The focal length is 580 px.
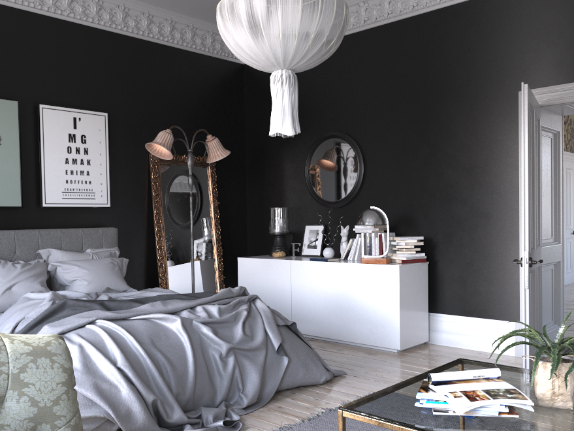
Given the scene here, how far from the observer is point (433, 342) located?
608 cm

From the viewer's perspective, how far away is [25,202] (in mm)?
5986

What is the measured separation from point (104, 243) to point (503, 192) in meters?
4.23

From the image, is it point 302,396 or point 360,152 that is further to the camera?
point 360,152

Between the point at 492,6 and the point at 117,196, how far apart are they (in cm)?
447

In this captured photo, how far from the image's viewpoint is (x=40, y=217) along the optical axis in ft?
20.0

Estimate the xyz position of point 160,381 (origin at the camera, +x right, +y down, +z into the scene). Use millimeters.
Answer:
(-802, 1048, 3656)

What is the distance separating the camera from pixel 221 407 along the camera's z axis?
3938mm

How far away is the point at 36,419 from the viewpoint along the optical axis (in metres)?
1.93

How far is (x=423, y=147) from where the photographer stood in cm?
620

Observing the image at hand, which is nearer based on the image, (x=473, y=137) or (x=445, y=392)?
(x=445, y=392)

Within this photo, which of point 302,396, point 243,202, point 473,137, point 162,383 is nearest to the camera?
point 162,383

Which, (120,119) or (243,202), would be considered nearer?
(120,119)

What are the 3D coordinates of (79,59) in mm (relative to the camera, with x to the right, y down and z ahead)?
(-2257, -1692, 6436)

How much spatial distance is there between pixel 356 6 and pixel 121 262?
3902mm

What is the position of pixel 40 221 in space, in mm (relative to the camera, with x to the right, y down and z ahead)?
(-2552, 67, 6088)

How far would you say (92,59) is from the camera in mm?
6548

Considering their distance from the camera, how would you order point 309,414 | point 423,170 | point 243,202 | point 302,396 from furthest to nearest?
point 243,202
point 423,170
point 302,396
point 309,414

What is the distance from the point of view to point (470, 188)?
5829 millimetres

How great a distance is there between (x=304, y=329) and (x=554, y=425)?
450 centimetres

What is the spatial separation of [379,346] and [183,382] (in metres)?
2.57

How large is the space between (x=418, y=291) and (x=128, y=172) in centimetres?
358

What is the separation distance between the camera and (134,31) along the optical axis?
6876 mm
